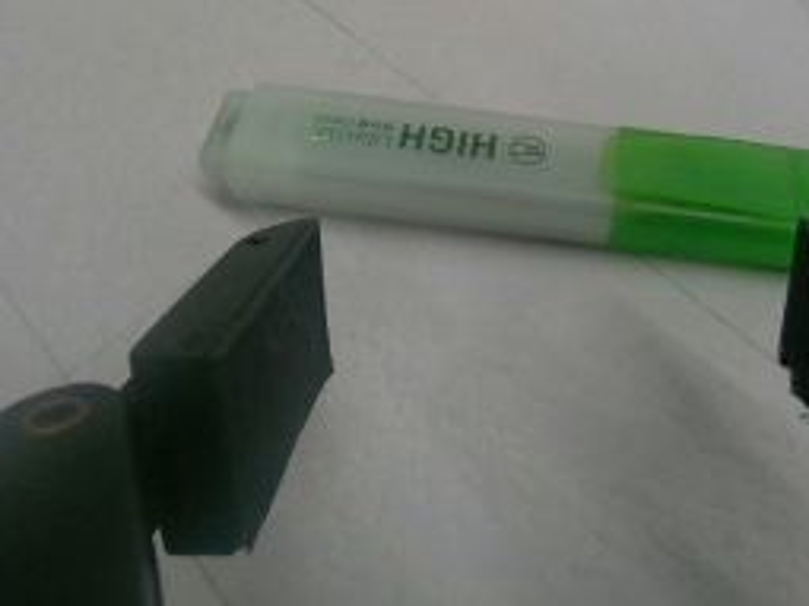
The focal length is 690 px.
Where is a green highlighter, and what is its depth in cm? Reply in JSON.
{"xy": [690, 198], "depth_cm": 13.1}
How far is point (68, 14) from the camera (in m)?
0.173
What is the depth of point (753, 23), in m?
0.173
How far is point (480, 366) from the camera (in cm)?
12.7
